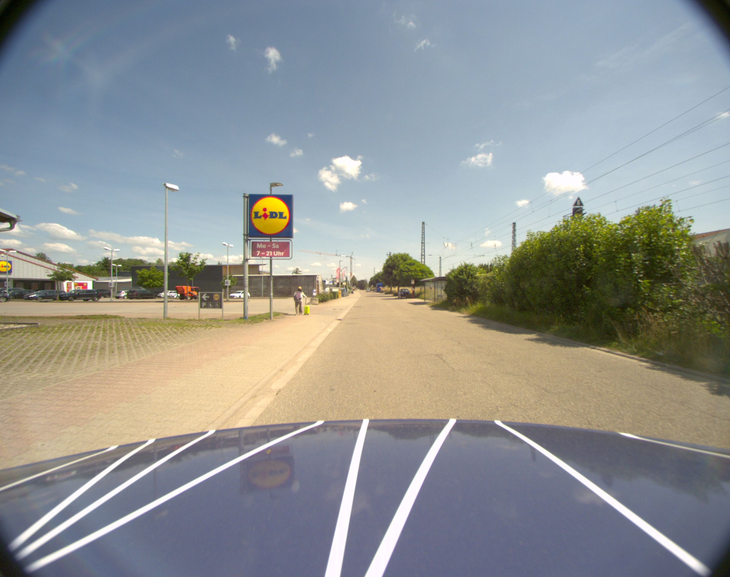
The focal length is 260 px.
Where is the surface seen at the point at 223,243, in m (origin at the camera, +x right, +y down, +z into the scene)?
(-15.42, -5.19, 27.67)

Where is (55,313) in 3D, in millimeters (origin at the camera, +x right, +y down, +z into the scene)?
(-21805, 1559, 17945)

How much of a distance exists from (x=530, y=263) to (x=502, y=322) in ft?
8.45

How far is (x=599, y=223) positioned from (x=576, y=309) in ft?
9.06

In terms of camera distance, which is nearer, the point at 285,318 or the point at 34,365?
the point at 34,365

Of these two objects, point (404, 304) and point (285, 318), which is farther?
point (404, 304)

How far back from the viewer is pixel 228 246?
2833 centimetres

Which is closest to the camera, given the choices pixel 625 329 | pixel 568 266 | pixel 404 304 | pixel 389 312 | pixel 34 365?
pixel 34 365

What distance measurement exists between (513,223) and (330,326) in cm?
4429

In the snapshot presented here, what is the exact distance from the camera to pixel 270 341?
793 centimetres

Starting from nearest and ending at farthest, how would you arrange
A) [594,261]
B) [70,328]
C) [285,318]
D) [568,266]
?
[594,261]
[568,266]
[70,328]
[285,318]

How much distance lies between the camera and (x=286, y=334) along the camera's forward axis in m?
9.32

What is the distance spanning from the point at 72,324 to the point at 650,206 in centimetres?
4641

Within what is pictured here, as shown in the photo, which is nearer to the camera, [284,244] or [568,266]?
[568,266]

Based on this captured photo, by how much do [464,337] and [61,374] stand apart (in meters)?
9.56

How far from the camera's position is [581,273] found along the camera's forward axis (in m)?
7.74

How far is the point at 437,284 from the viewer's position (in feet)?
91.2

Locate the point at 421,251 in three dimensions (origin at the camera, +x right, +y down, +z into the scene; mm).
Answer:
(9489, -6886, 44157)

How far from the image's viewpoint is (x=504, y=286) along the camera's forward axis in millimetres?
12219

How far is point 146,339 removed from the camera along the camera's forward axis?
758 cm

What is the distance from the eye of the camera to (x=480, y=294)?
15.2 meters

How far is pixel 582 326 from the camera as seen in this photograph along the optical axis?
26.3 feet

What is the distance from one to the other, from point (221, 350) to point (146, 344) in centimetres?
235
